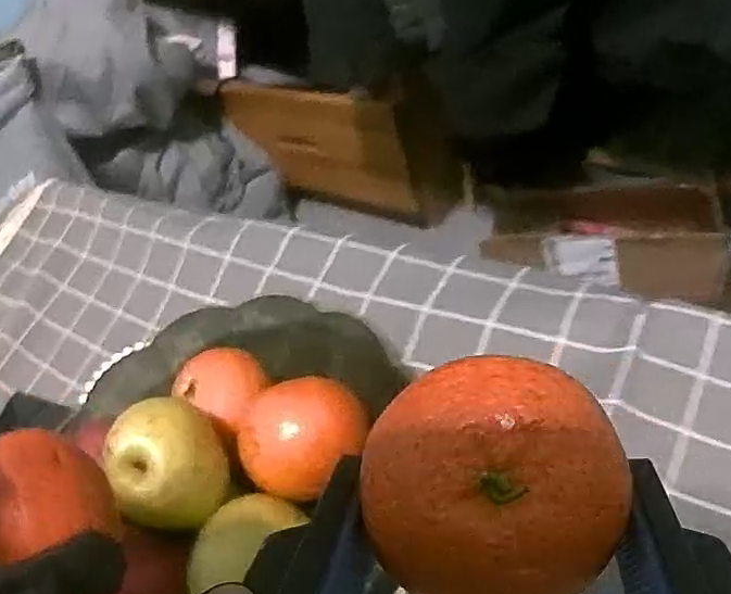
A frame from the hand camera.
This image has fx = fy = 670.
[request] Need the camera-distance difference: pixel 299,39 minus pixel 439,119. Give it in inches. Digits only.
[reply] 5.7
[request] Could you tell me how far apart pixel 341,490 and pixel 302,79 really are? Give it in inches. Digits only.
[reply] 36.4
[request] What's the distance to pixel 253,34 from the camera position? Give it in inches. Digits only.
[reply] 40.5
[request] How far off is pixel 341,490 from whoever took this picture? Give it in inches. Digits only.
[reply] 4.2
[request] I'd like the distance from the camera to pixel 219,264. Give it in inches. Digits only.
[reply] 18.3
[request] Of pixel 302,79 and pixel 354,406, is the latter farther from the camera?
[reply] No
